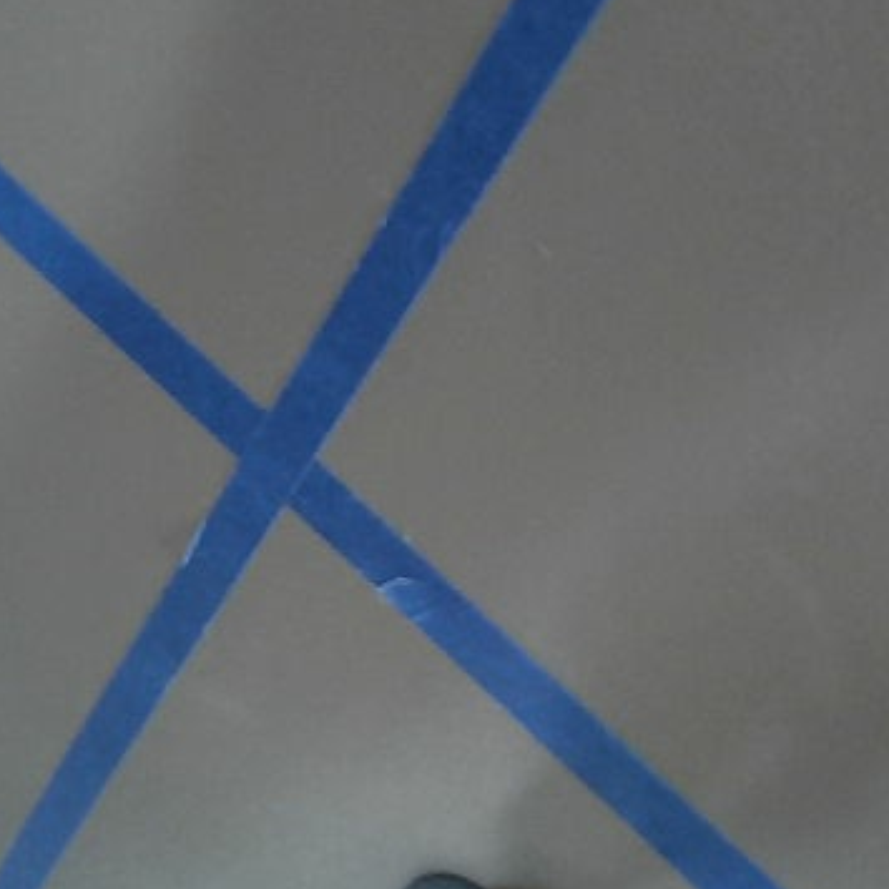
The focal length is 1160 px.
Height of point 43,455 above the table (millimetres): 0
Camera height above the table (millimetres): 147
